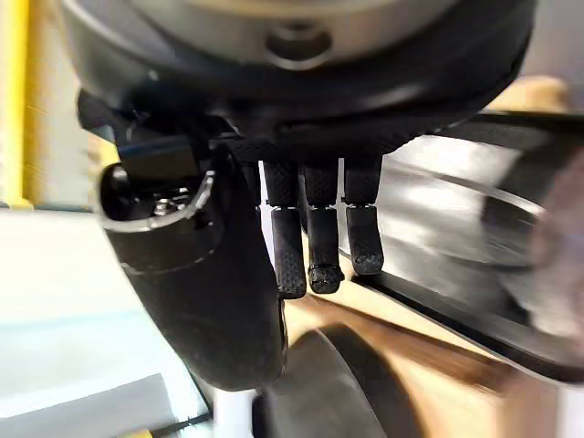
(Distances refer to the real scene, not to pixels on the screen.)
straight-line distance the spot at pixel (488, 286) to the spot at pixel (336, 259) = 11.0 cm.
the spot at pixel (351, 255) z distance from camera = 13.4 cm.
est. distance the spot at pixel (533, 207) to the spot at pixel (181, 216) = 18.8 cm.
